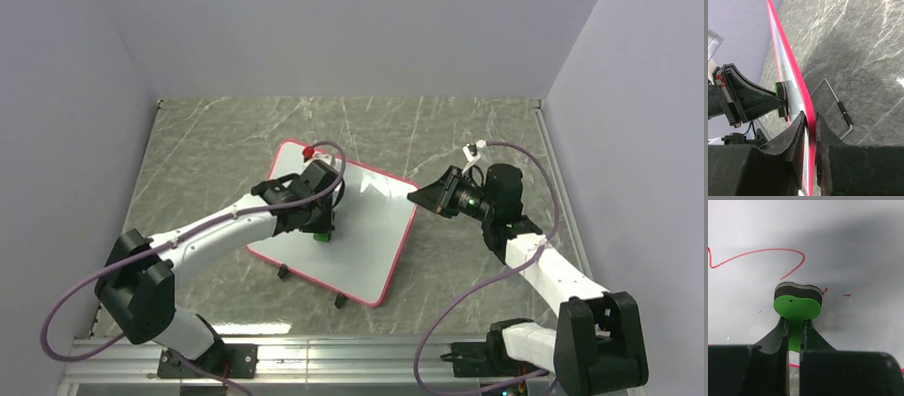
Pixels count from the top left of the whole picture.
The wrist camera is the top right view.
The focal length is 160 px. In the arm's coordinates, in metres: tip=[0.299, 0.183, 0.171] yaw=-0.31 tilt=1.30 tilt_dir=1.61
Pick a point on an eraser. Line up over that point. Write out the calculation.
Eraser: at (780, 89)
Going straight down, the gripper lands at: (896, 126)
Offset right in the image ≈ -0.154 m
Offset up in the image ≈ 0.074 m
Image right, in the arm's axes = (cos(yaw), sin(yaw)) = (cos(-0.31), sin(-0.31)) = (0.952, -0.305)
Image up, in the arm's axes = (-sin(yaw), cos(yaw)) = (0.305, 0.952)
Move = offset right × image right + offset up × image up = -0.154 × (0.952, -0.305) + 0.074 × (0.305, 0.952) = (-0.124, 0.117) m
Target = tip + move = (0.299, 0.183) + (-0.124, 0.117) = (0.175, 0.300) m
Length of the move = √((-0.124)² + 0.117²) = 0.170 m
Already lined up (within 0.02 m)? 0.170 ≥ 0.02, so no
